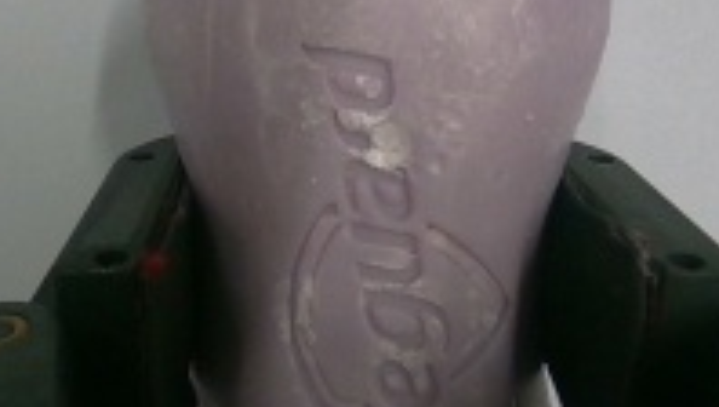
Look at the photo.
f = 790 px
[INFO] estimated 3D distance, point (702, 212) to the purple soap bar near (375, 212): 7 centimeters
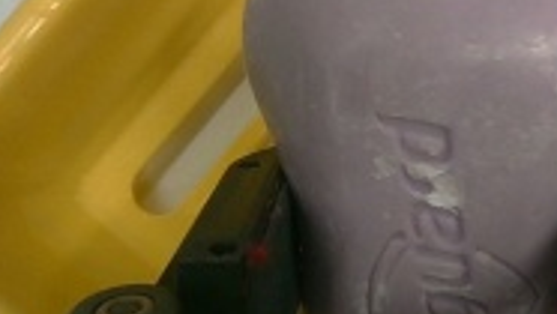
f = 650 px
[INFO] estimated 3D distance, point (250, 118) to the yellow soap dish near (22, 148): 4 centimeters
